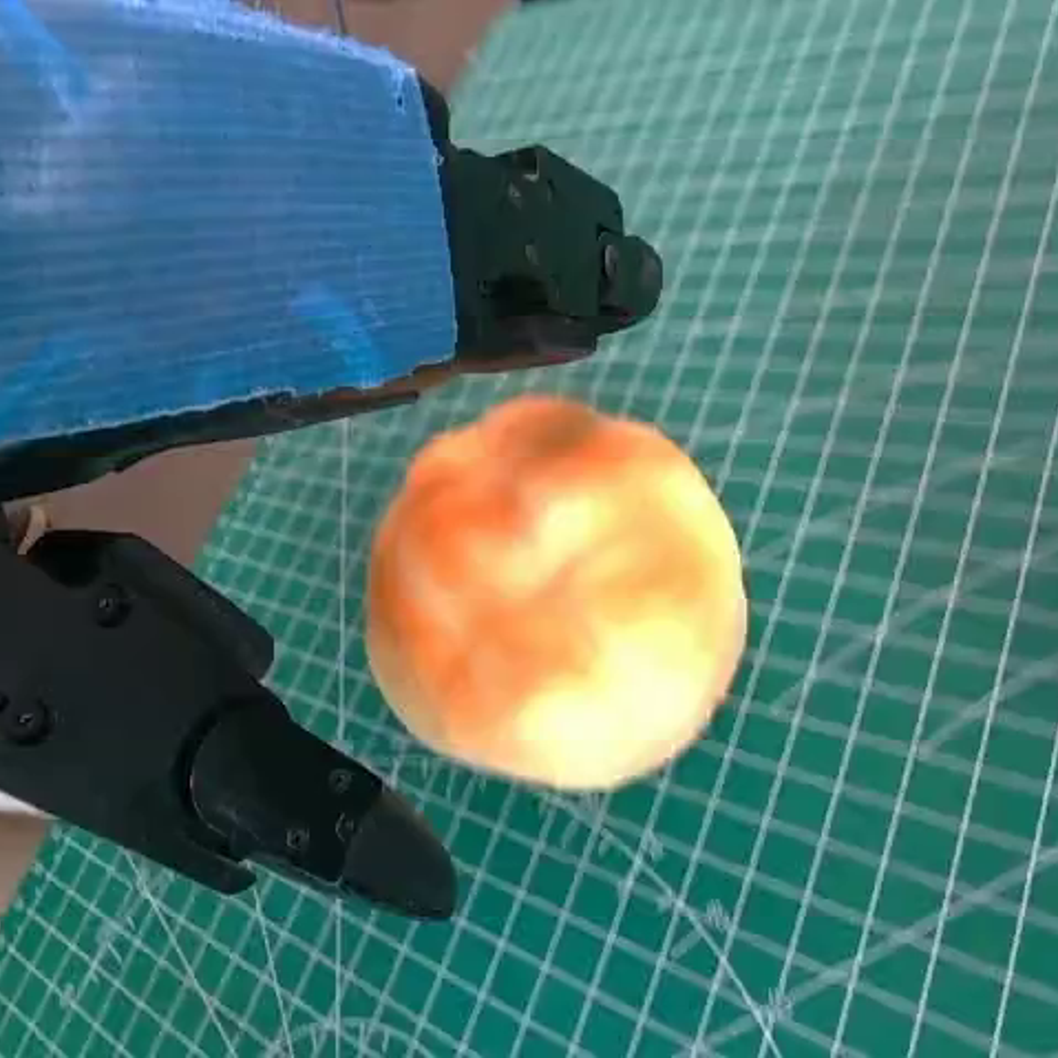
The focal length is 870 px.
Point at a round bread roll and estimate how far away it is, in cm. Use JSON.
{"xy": [557, 595], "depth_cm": 14.1}
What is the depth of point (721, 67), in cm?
25.2
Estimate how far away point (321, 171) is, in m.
0.068
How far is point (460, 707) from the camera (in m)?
0.148
